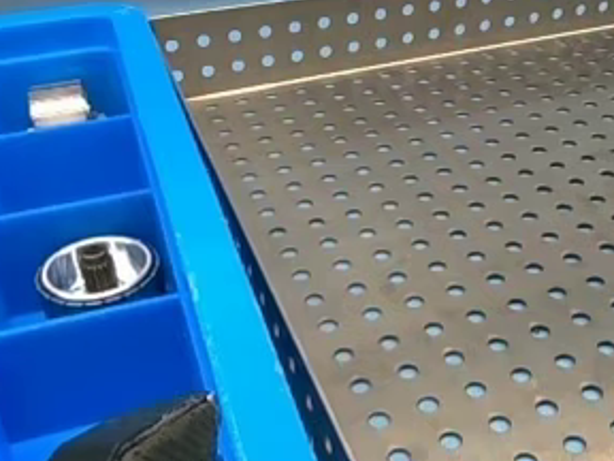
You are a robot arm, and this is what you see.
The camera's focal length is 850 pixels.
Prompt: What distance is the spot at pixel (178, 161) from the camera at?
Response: 23.4 cm

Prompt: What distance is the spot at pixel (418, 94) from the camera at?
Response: 40.1 cm

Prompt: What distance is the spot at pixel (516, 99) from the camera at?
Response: 39.5 cm

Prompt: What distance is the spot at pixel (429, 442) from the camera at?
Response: 22.4 cm

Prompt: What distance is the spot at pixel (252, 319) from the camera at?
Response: 17.3 cm

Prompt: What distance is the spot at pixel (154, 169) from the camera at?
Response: 23.5 cm

